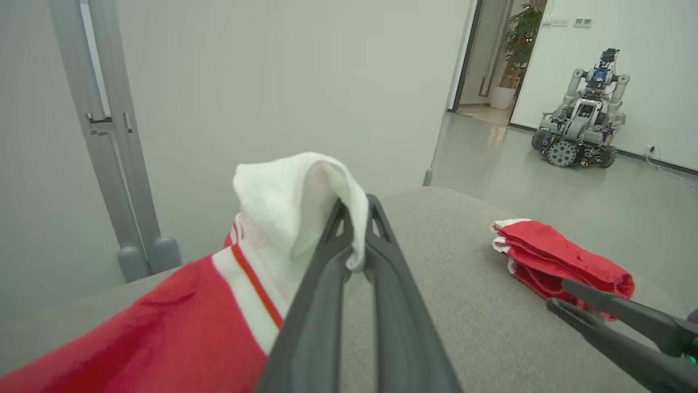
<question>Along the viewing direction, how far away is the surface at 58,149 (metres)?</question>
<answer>0.408</answer>
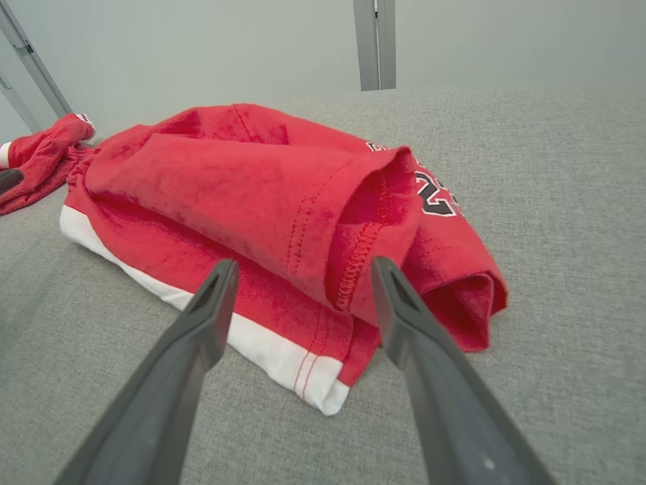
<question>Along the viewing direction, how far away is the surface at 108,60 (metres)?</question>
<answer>0.842</answer>
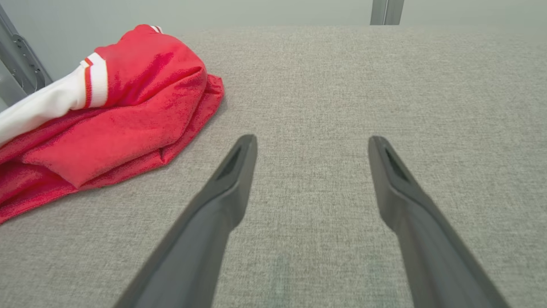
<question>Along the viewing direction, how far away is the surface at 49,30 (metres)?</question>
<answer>0.787</answer>
